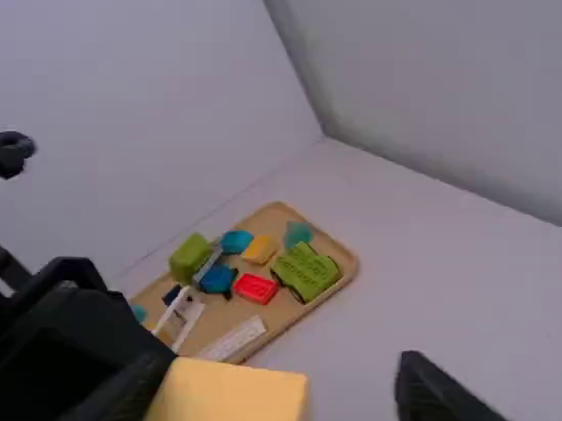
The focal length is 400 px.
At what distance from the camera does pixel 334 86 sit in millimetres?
725

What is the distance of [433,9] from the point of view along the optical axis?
1.403 feet

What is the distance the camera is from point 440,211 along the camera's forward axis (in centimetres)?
50.7

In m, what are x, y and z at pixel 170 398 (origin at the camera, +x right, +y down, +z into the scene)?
(-0.023, 0.039, 0.082)

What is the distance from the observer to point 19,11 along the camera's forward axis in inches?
23.16

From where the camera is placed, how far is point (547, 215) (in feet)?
1.461

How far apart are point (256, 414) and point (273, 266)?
443 millimetres

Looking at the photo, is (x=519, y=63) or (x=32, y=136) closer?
(x=519, y=63)

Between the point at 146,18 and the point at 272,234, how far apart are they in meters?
0.401

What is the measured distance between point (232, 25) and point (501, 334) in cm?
62.4

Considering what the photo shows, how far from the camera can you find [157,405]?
82 millimetres

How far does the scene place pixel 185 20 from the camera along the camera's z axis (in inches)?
26.60

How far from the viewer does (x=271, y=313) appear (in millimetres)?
487

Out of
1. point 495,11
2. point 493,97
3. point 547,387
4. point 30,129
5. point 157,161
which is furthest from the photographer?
point 157,161

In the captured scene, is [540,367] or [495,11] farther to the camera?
[495,11]

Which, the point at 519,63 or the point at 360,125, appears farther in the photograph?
the point at 360,125

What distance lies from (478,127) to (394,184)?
15.4cm

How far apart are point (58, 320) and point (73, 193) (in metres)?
0.661

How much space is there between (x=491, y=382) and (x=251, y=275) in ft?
1.037

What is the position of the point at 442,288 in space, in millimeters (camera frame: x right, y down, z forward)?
(166, 80, 411)

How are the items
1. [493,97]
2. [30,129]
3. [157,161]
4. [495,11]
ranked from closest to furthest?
1. [495,11]
2. [493,97]
3. [30,129]
4. [157,161]

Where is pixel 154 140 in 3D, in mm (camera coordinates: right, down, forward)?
(-225, -125, 721)

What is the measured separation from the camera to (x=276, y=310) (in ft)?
1.603
